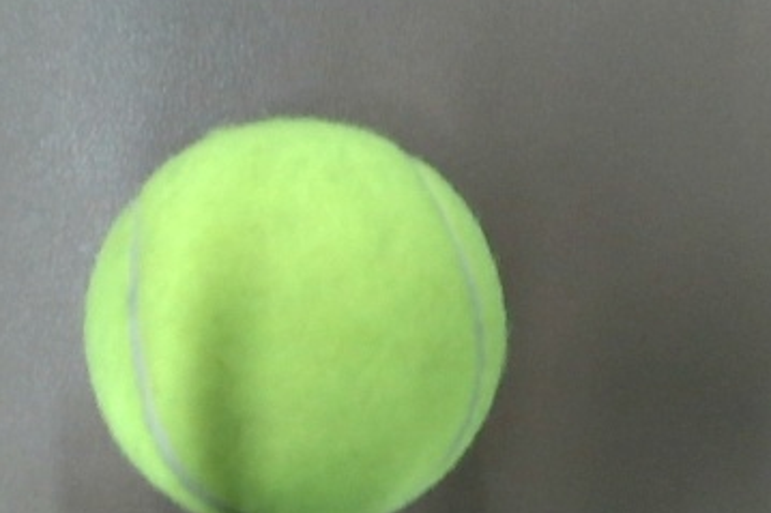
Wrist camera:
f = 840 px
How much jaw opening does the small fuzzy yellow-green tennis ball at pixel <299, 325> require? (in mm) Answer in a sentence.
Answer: The breadth of the small fuzzy yellow-green tennis ball at pixel <299, 325> is about 67 mm.
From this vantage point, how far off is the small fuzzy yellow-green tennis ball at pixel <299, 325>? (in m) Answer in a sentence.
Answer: The depth of the small fuzzy yellow-green tennis ball at pixel <299, 325> is 0.128 m.
